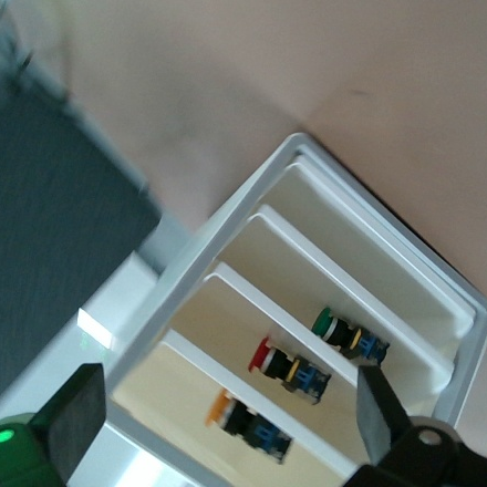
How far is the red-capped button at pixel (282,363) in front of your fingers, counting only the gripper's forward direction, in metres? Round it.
Roughly 0.26 metres
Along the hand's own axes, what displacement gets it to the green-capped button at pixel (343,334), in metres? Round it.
Right 0.10 metres, then down 0.08 metres, then forward 0.29 metres
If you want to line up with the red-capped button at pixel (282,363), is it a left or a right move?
Right
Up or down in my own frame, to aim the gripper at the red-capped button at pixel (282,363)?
Down
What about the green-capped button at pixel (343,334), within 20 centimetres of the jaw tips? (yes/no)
No
